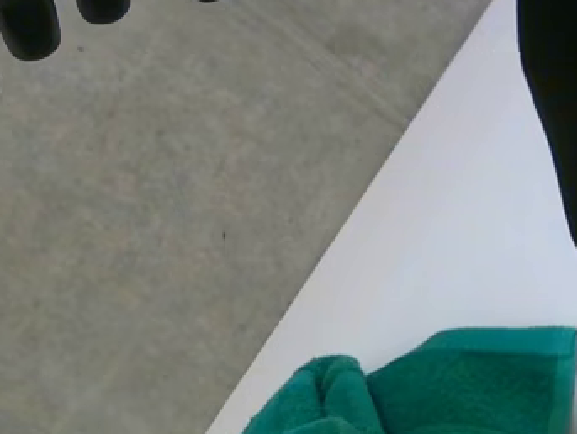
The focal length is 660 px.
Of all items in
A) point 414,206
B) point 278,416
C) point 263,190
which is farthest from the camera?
point 263,190

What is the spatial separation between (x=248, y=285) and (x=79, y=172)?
0.21m

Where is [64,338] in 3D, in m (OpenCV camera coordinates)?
(-0.224, 0.122, 0.641)

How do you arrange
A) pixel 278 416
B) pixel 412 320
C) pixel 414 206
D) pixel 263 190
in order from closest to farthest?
pixel 278 416
pixel 412 320
pixel 414 206
pixel 263 190

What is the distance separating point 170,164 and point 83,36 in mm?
149

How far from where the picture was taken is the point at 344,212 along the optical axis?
0.71m

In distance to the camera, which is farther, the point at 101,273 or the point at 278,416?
the point at 101,273

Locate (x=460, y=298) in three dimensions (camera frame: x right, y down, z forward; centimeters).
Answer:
(10.8, 5.2, 42.7)

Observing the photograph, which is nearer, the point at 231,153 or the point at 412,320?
the point at 412,320

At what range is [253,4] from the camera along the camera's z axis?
673 millimetres

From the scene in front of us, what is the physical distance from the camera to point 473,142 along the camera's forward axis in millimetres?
554

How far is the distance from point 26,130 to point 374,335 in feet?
1.25

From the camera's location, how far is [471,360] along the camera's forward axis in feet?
1.06

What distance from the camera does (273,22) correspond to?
679mm

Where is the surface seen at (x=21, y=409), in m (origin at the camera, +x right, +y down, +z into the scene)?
(-0.268, 0.194, 0.633)

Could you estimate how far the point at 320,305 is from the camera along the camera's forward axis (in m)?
0.63

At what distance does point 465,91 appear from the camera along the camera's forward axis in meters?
0.64

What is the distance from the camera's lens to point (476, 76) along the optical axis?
641 mm

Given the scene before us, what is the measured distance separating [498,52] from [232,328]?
1.213 feet

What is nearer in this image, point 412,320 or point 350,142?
point 412,320

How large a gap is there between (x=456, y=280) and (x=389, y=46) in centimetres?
34.8

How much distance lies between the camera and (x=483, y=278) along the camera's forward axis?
419 millimetres

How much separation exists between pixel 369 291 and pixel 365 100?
0.808 feet
